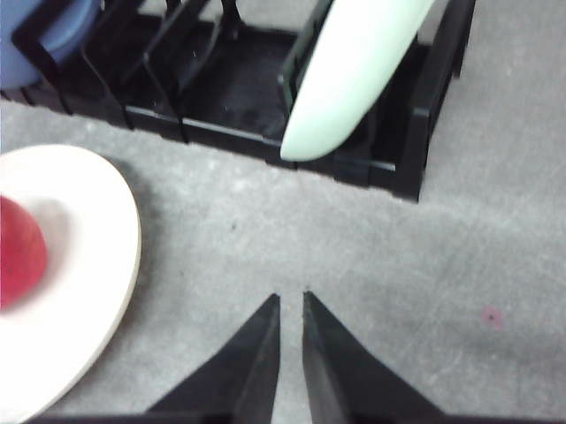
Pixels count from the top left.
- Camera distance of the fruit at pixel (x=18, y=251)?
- 23.7 cm.
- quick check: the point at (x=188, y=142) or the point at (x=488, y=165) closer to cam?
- The point at (x=488, y=165).
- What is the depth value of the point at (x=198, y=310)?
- 23.9 cm.
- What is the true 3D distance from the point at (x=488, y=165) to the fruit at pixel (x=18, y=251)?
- 28.7 cm.
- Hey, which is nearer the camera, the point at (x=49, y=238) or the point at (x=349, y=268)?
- The point at (x=349, y=268).
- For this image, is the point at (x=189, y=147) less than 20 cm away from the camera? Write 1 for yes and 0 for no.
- 0
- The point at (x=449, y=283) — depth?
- 21.8 cm.
